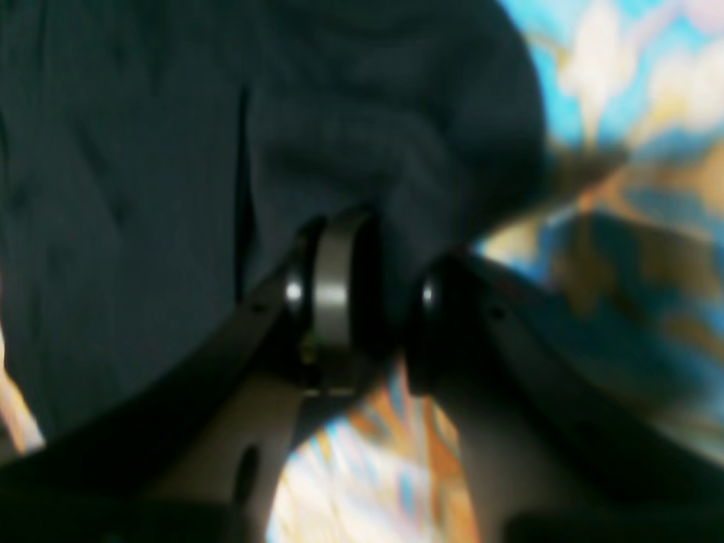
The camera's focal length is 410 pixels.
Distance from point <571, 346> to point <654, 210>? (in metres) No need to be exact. 0.03 m
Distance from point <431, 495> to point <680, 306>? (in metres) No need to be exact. 0.09 m
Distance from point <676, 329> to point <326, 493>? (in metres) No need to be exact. 0.13 m
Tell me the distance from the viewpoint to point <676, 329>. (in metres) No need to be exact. 0.08 m
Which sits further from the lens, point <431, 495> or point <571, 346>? Point <431, 495>
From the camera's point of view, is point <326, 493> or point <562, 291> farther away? Point <326, 493>
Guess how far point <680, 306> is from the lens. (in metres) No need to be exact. 0.08 m
